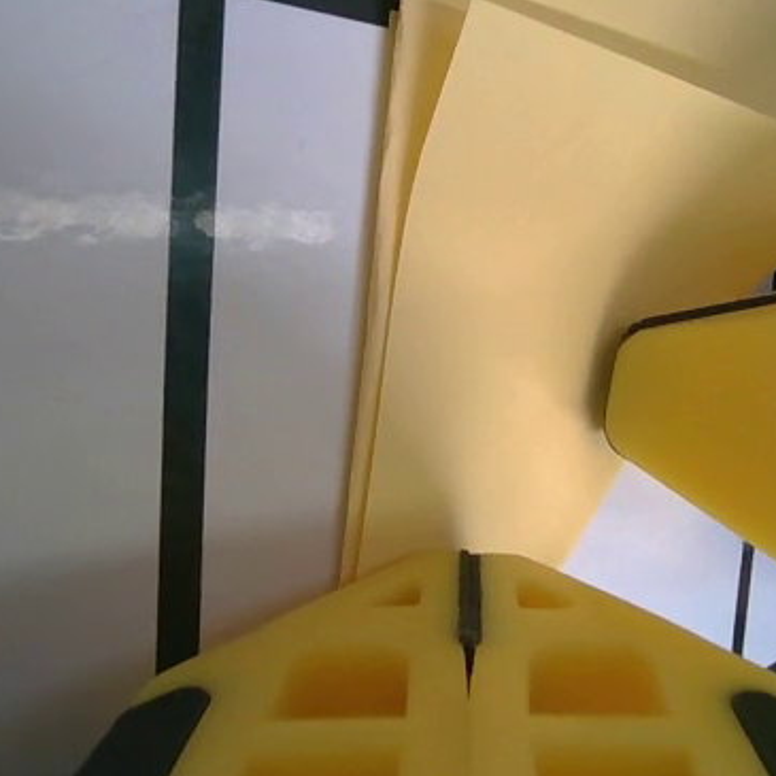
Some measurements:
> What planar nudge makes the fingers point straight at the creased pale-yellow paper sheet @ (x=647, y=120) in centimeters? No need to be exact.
2 to the right, 4 up
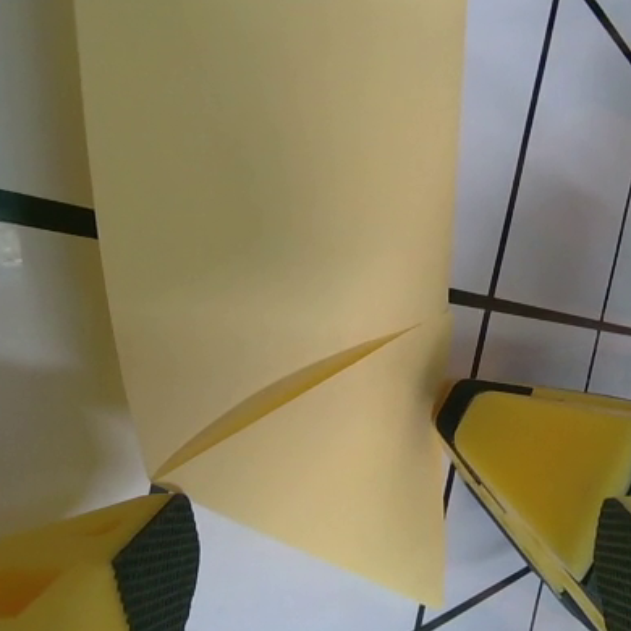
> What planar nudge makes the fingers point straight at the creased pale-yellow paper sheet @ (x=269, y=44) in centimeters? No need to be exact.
2 to the left, 6 up
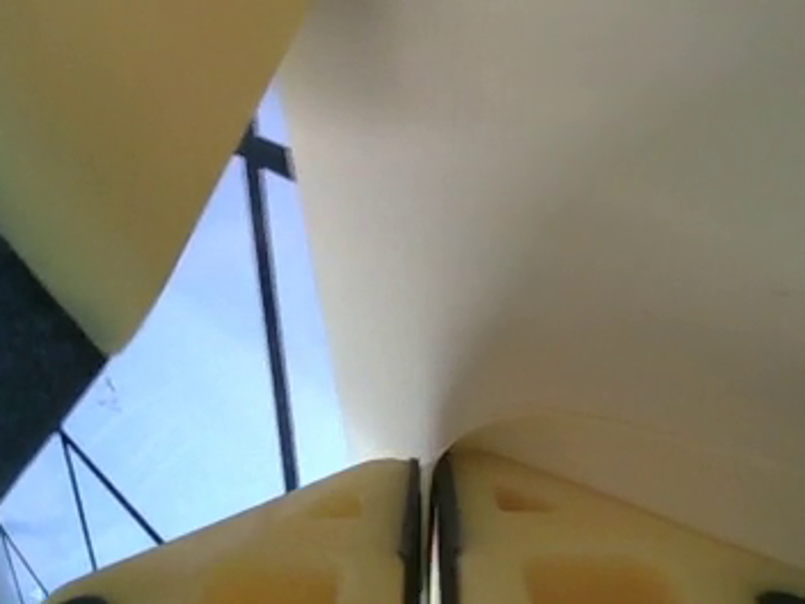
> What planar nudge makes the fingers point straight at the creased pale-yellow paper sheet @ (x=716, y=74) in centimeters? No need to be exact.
2 to the right, 5 up
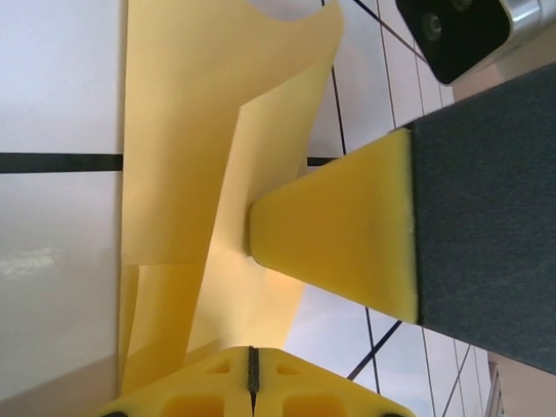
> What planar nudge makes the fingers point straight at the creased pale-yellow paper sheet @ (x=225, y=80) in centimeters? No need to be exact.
1 to the left, 5 up
